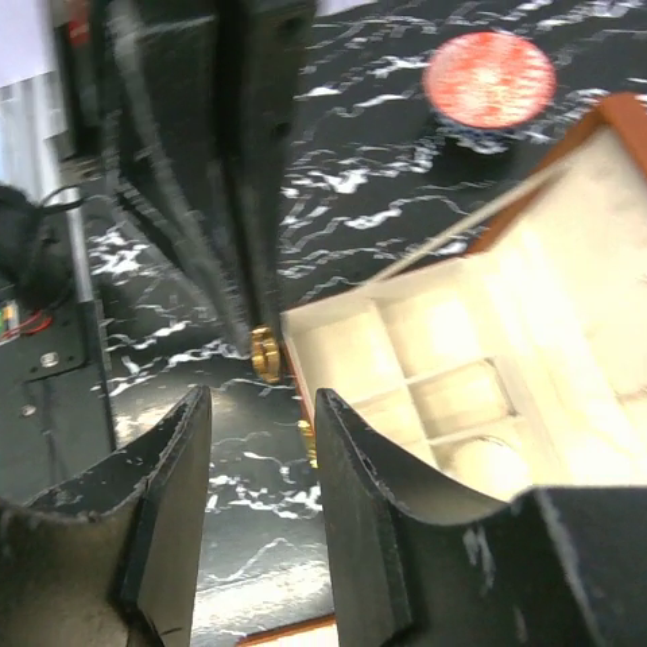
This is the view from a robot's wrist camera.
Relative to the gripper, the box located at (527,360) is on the right.
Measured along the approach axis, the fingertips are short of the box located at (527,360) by 6.5 inches.
